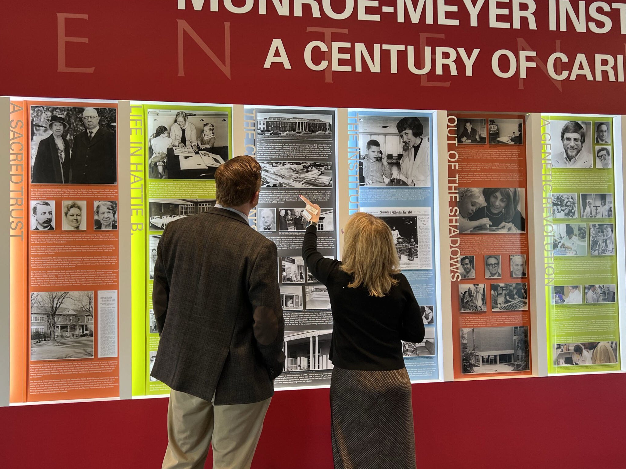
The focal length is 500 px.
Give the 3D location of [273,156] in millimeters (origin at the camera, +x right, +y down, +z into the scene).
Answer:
(-244, -481, 3050)

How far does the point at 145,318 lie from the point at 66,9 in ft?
6.04

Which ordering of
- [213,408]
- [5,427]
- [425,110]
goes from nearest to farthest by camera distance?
[213,408] < [5,427] < [425,110]

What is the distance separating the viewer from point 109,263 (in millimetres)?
2877

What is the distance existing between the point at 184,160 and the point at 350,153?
1015 mm

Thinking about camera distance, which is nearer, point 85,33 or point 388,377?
point 388,377

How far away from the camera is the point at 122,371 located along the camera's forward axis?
2822 mm

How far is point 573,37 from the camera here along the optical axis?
338cm

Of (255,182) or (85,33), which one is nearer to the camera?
(255,182)

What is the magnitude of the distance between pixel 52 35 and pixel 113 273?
140cm

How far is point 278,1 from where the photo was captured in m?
3.02

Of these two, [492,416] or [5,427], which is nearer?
[5,427]

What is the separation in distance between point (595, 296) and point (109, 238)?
3.18 m

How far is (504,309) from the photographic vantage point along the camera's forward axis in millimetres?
3302

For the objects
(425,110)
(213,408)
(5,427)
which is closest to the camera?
(213,408)

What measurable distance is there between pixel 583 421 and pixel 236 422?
2431 mm

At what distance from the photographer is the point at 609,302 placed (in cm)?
344

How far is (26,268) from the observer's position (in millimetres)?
2810

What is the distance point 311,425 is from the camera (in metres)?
3.01

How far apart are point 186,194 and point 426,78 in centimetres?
169

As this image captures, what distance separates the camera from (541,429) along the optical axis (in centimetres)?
325

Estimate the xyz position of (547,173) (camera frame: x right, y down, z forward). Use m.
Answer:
(1.58, -0.41, 3.38)

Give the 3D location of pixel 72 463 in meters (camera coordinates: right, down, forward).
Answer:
(-1.34, 1.28, 2.77)
